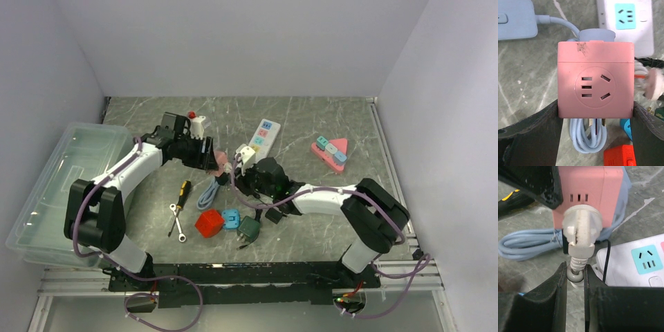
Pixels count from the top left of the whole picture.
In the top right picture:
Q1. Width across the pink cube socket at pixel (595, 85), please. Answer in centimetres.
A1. 5.7 cm

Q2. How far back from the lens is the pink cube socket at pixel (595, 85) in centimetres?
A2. 11.9 cm

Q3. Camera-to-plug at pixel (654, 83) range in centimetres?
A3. 13.7 cm

